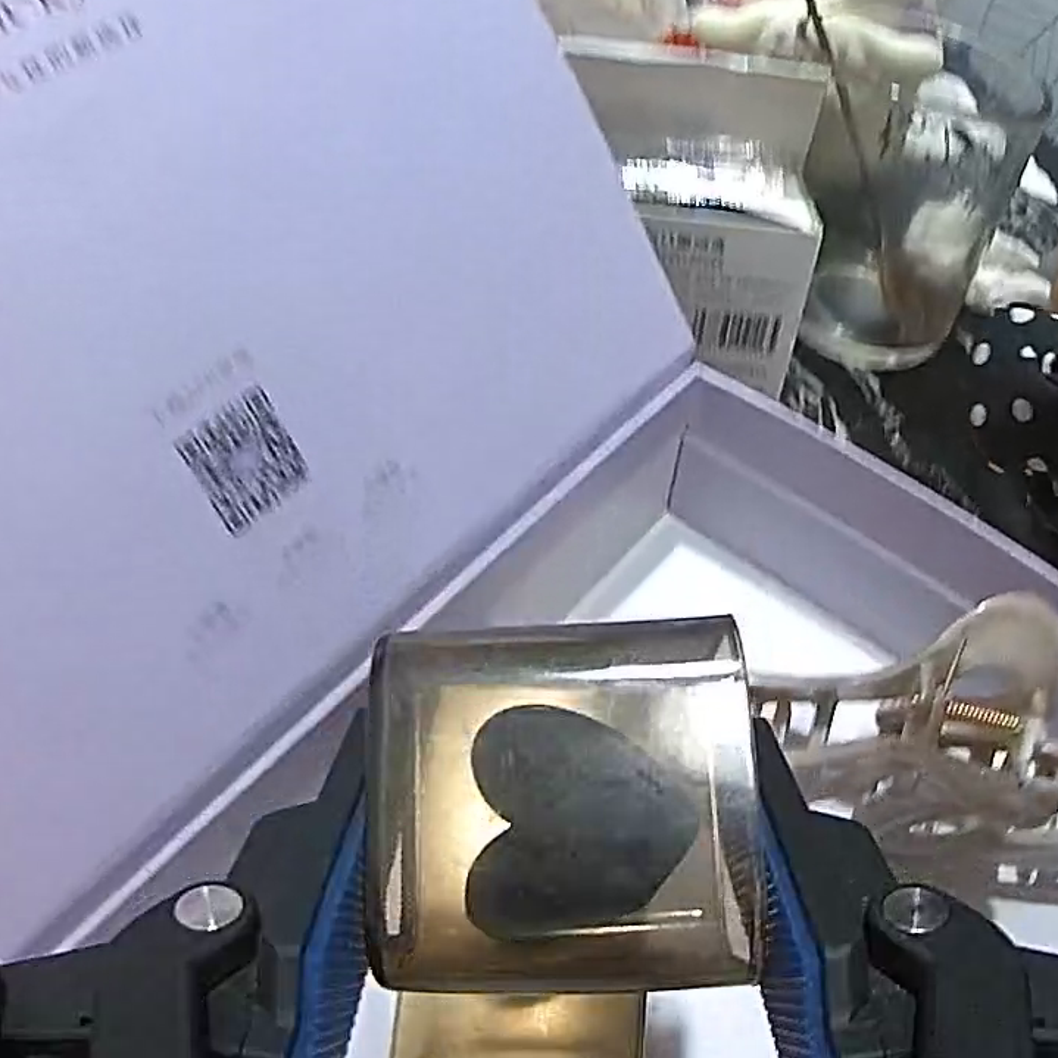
If this photo were rotated 180 degrees, would the open lilac box @ [704, 421] end up right of centre? Return JSON.
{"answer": "no"}

If I pad the canvas so the open lilac box @ [704, 421] ends up centred, which side needs no padding, left or right? Return JSON.
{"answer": "left"}

